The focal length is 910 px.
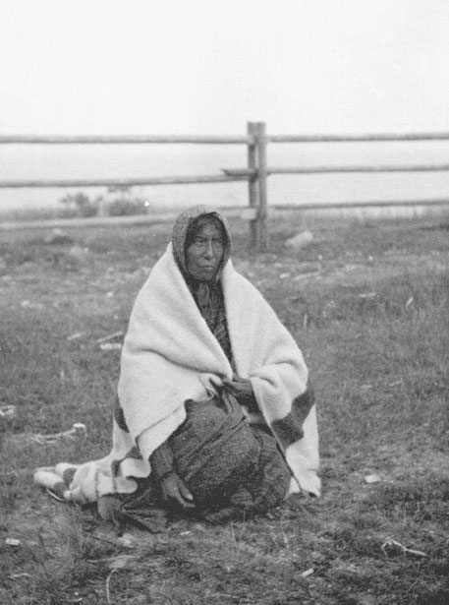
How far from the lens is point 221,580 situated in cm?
332

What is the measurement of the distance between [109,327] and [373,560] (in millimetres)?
4014

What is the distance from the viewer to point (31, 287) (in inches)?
332

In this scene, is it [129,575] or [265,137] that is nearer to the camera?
[129,575]

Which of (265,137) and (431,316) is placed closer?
(431,316)

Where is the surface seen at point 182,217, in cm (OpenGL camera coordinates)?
(-19, 37, -401)

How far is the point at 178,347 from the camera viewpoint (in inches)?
155

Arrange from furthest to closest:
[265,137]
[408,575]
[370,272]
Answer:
[265,137] → [370,272] → [408,575]

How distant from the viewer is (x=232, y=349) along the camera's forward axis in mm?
4113

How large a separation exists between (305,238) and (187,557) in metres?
6.93

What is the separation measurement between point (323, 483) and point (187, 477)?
0.85 metres

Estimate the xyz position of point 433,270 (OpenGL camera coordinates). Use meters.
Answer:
(1.89, 0.29, -8.16)

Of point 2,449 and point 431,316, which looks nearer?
point 2,449

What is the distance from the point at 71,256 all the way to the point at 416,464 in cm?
588

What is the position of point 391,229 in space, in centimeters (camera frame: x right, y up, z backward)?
(200, 87, -1085)

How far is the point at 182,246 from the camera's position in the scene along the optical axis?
401 centimetres

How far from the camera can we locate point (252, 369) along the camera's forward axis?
13.7ft

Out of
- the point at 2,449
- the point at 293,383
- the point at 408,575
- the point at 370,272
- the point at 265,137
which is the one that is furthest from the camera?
the point at 265,137

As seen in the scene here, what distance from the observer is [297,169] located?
1055cm

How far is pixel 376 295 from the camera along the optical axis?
7.51m

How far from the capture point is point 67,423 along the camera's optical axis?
5.31 meters

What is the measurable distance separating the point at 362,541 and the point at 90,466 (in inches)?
53.0

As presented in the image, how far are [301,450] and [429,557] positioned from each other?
3.01ft
